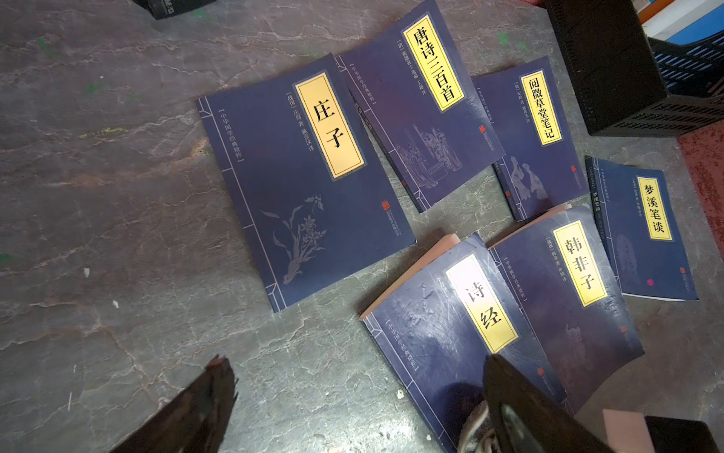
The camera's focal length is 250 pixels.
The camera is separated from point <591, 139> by 0.407 m.
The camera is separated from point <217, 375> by 0.085 m.
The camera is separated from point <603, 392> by 0.301 m.
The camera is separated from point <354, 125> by 0.242 m.
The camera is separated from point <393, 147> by 0.277 m.
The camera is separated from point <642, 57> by 0.342 m.
